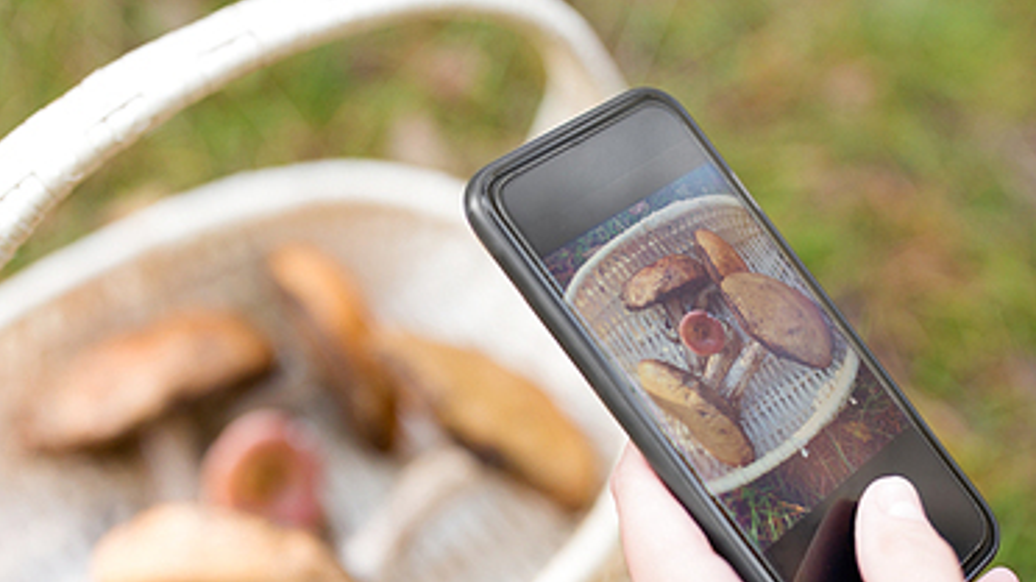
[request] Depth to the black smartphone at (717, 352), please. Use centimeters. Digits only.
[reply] 26.4
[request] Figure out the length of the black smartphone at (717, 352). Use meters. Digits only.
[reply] 0.149
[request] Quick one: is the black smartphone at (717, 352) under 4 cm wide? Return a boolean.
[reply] false
